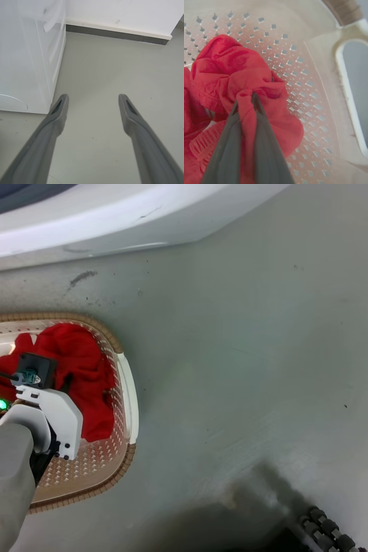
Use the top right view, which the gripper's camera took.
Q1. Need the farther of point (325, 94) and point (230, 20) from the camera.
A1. point (325, 94)

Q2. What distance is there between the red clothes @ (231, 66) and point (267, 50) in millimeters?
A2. 50

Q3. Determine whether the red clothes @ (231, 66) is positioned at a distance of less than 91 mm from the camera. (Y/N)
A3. N

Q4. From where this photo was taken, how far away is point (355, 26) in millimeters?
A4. 85

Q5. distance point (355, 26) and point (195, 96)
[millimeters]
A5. 155

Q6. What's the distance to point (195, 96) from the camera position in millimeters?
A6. 131

